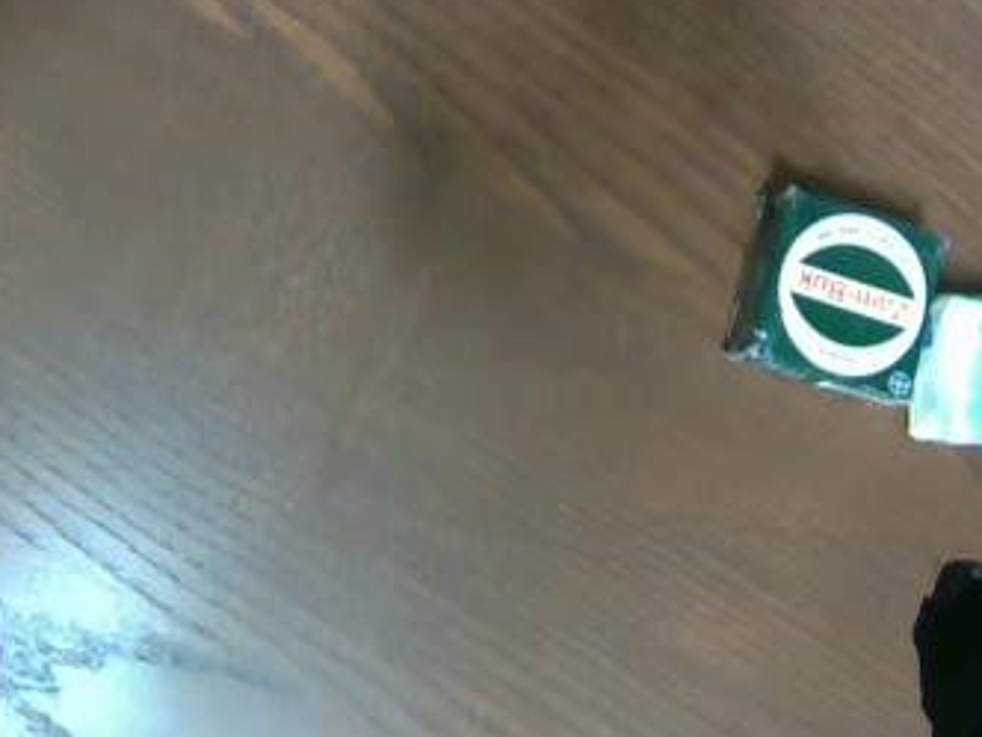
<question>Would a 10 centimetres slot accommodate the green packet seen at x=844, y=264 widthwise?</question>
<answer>Yes</answer>
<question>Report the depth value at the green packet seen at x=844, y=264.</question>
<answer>Roughly 13.1 inches.</answer>
